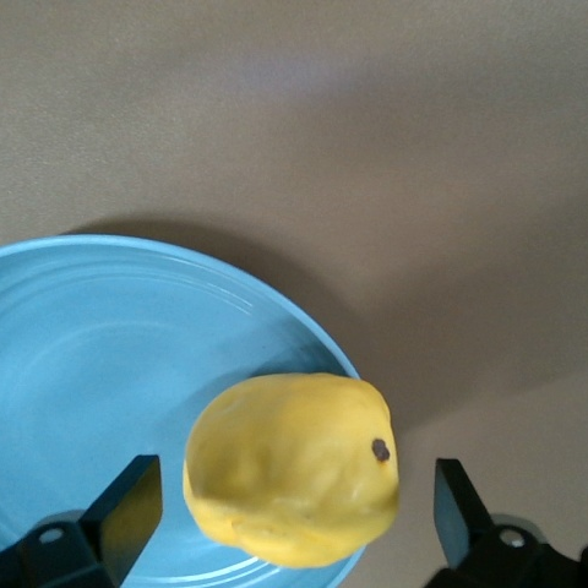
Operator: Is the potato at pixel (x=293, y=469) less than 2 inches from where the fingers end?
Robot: yes
